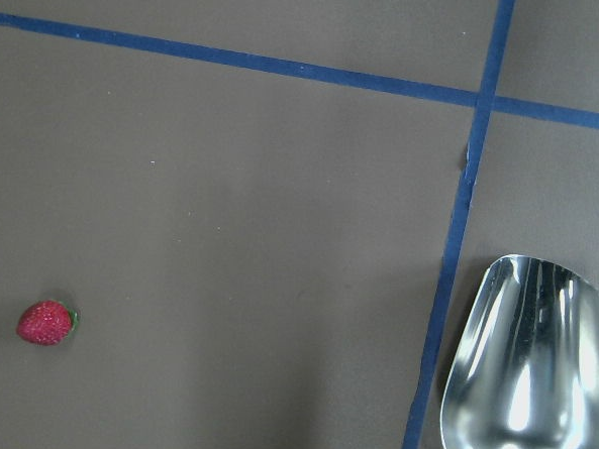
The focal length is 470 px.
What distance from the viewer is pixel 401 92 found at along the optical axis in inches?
12.22

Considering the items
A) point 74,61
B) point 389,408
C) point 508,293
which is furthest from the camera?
point 74,61

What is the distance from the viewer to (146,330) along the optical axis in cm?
33.0

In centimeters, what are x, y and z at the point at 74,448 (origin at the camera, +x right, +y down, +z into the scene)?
(-16.3, 16.3, 33.7)

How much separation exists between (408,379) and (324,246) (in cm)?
10.5

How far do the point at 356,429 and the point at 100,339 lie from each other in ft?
0.624

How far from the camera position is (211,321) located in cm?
32.6

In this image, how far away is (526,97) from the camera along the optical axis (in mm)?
302

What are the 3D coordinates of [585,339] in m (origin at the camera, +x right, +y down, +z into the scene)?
(0.174, 0.070, 0.285)

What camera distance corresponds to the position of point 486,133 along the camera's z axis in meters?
0.305

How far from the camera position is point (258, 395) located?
323 millimetres

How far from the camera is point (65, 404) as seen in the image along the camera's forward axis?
0.337 meters

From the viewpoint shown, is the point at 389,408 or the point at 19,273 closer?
the point at 389,408

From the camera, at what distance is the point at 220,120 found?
323mm

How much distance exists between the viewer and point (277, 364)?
321 mm

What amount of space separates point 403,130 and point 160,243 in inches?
7.27

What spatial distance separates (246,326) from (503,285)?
17.0 cm

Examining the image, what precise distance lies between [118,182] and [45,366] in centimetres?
14.6

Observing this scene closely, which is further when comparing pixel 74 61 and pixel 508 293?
pixel 74 61

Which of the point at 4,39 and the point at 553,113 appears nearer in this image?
the point at 553,113

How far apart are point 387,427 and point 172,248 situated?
19.1cm

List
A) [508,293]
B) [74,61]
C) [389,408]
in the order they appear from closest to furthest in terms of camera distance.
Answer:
1. [508,293]
2. [389,408]
3. [74,61]

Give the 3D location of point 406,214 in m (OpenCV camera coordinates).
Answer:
(0.071, -0.007, 0.311)
